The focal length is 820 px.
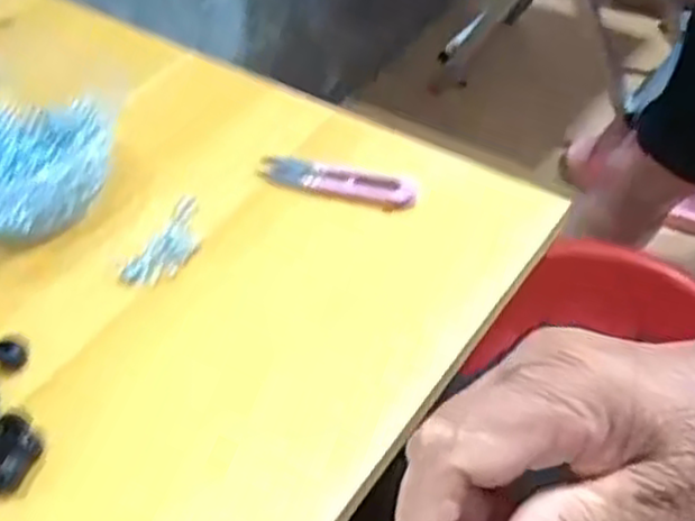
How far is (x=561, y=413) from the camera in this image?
22.7 cm

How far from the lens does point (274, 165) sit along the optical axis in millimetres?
506

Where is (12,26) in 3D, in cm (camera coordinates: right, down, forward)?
(-25.3, -17.7, 62.7)

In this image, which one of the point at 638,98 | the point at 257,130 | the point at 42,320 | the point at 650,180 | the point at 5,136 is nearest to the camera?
the point at 42,320

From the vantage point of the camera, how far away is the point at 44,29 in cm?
62.5

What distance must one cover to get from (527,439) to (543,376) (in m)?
0.021

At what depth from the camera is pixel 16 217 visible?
460mm

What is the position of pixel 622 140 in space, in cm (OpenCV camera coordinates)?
(38.3, -16.6, 113.4)

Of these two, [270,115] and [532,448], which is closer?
[532,448]

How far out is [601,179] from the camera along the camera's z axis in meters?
1.135

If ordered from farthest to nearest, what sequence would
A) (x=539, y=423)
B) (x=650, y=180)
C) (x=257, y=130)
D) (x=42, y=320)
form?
(x=650, y=180)
(x=257, y=130)
(x=42, y=320)
(x=539, y=423)

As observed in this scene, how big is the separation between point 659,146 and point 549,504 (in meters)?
0.739

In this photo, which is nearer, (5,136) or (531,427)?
(531,427)

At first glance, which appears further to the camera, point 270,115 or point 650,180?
point 650,180

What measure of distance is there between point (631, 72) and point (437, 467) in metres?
1.249

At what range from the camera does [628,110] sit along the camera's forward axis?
115.6cm

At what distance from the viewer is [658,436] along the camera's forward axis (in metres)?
0.232

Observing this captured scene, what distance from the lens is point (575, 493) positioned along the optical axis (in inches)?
9.24

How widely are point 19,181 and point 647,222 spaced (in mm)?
711

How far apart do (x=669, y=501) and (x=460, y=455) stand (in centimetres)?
6.3

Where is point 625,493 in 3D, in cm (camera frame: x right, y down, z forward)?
(8.0, 6.7, 23.4)

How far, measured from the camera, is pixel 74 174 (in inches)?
18.17

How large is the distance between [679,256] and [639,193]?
0.792ft
